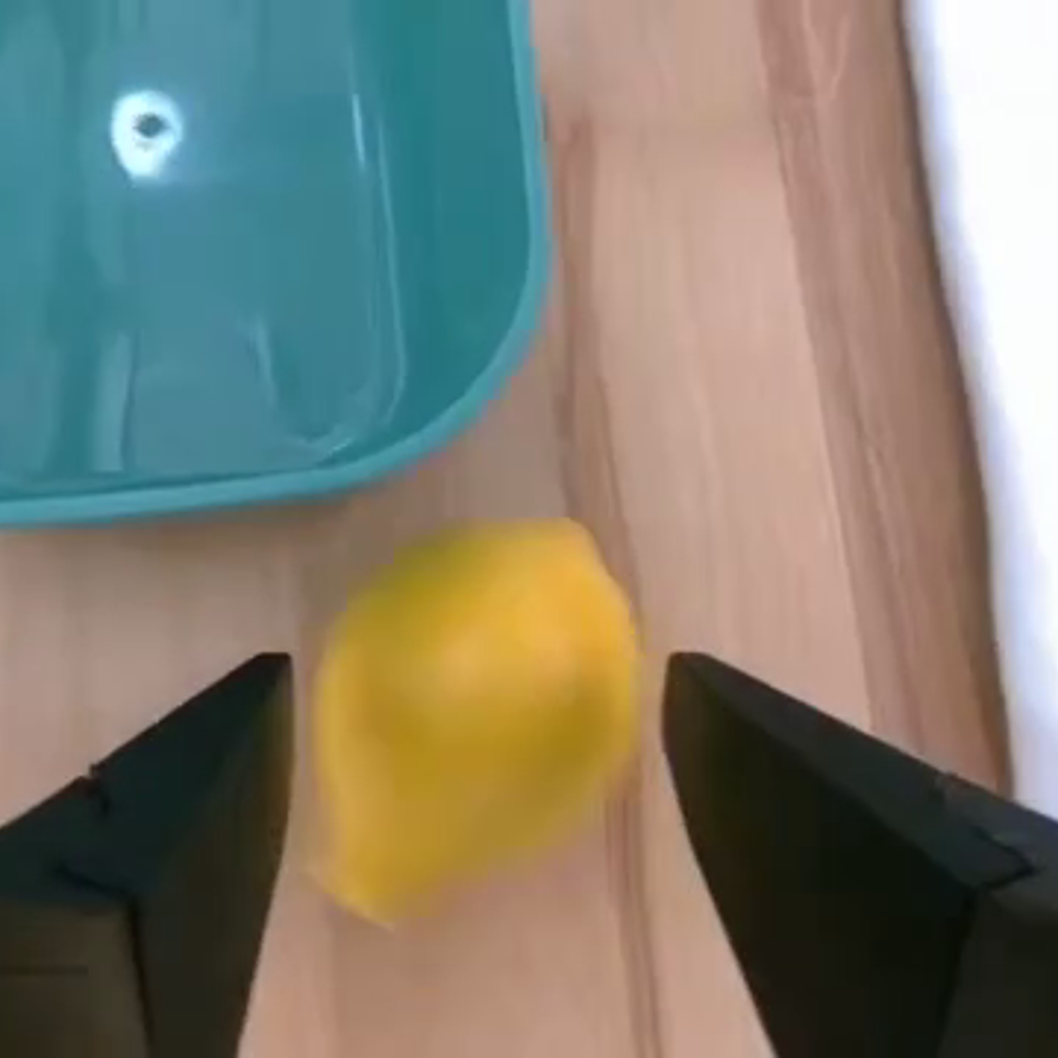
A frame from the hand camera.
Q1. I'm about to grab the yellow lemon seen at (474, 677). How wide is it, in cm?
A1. 4.1 centimetres

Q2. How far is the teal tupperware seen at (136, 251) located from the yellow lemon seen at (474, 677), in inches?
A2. 3.8 inches

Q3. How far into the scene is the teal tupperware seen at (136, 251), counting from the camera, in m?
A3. 0.160 metres

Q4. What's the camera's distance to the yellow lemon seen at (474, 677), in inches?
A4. 4.4 inches

